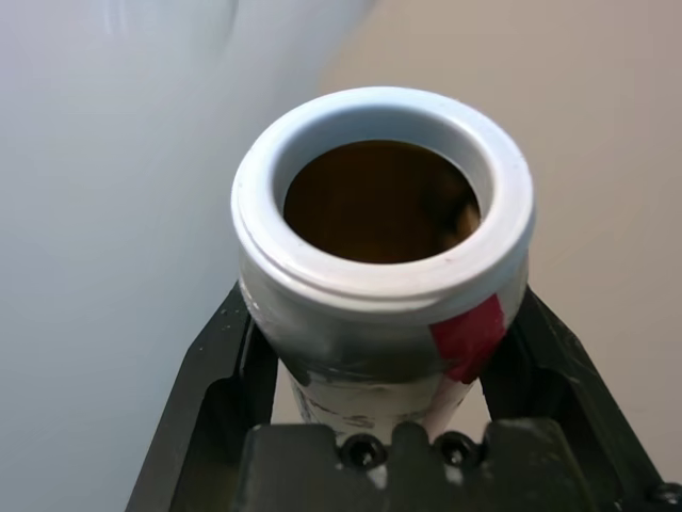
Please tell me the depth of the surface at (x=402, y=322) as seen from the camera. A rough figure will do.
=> approx. 62 millimetres
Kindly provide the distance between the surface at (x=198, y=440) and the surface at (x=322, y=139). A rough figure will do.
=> approx. 60 millimetres
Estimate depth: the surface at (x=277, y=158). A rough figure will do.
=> approx. 77 millimetres
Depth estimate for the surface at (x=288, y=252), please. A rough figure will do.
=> approx. 64 millimetres
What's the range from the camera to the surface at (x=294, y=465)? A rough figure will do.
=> approx. 59 millimetres
